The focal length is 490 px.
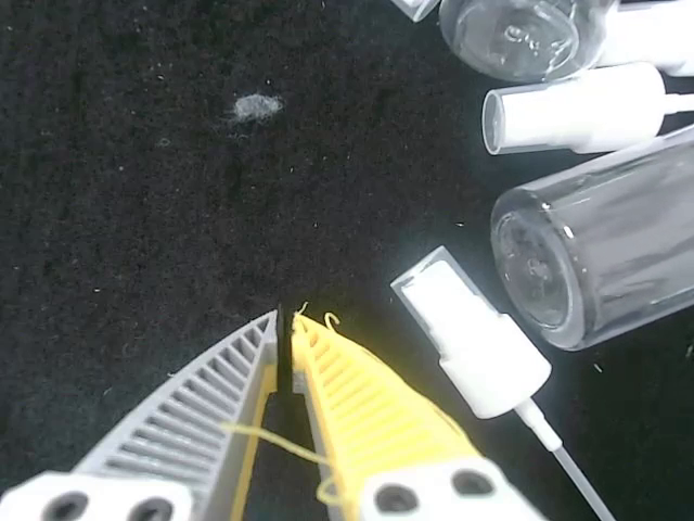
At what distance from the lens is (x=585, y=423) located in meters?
0.140

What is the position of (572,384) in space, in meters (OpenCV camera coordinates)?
(0.068, 0.037, 0.141)

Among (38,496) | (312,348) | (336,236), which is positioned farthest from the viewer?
(336,236)

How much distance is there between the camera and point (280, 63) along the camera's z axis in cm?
14.7

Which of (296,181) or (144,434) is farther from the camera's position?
(296,181)

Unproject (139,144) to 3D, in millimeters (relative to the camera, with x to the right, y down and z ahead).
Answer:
(-56, -31, 142)

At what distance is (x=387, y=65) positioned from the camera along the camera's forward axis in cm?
14.8

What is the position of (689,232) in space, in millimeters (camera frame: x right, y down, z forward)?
(76, -4, 106)

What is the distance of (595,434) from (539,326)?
40 mm

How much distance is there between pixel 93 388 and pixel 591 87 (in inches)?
6.21

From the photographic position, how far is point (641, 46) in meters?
0.140

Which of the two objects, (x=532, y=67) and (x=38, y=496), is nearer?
(x=38, y=496)

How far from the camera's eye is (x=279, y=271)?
0.464 feet

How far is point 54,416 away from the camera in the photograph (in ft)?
0.446

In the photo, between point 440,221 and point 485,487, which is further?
point 440,221

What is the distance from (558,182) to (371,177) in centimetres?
5.1

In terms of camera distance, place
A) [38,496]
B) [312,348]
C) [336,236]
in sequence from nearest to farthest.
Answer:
[38,496], [312,348], [336,236]

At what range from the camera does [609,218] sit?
0.109 metres

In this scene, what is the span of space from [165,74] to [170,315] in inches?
2.74

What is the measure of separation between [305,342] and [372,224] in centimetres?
4.3

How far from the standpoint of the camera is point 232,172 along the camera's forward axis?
143 millimetres

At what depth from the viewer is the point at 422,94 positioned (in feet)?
0.484
